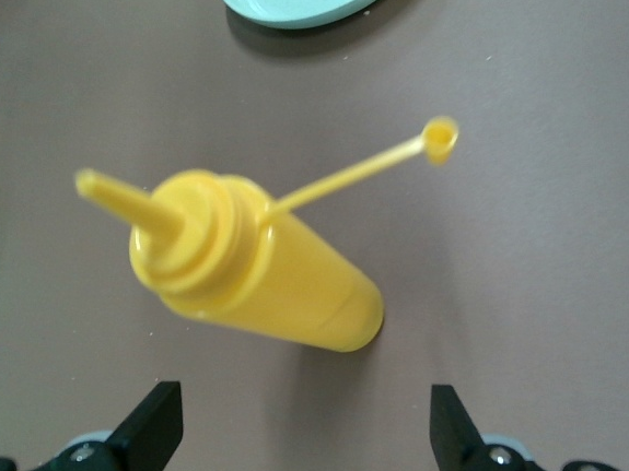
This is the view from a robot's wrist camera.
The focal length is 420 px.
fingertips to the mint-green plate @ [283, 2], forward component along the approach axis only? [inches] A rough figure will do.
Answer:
~8 inches
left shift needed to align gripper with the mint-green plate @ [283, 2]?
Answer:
Yes
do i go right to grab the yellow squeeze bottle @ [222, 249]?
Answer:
No
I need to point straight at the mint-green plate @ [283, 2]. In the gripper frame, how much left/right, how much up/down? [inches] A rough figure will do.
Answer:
Left by 1 inch and up by 9 inches
